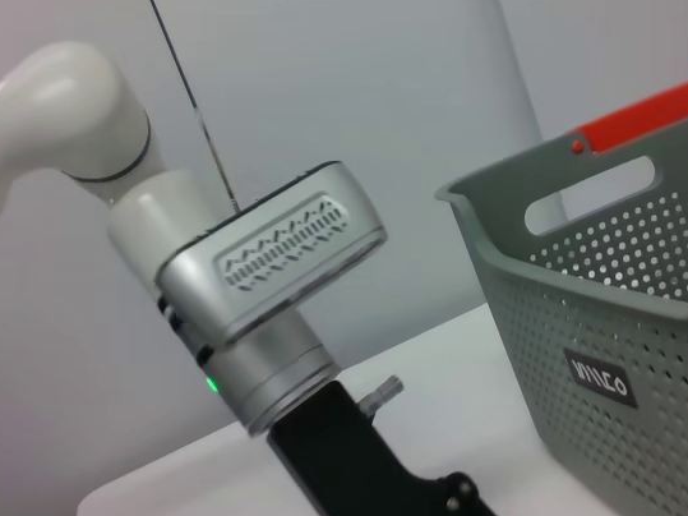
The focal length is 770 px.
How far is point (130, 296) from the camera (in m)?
0.799
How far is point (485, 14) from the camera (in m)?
0.852
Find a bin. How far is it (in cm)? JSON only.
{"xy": [646, 298], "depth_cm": 32.1}
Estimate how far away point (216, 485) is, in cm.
67.2
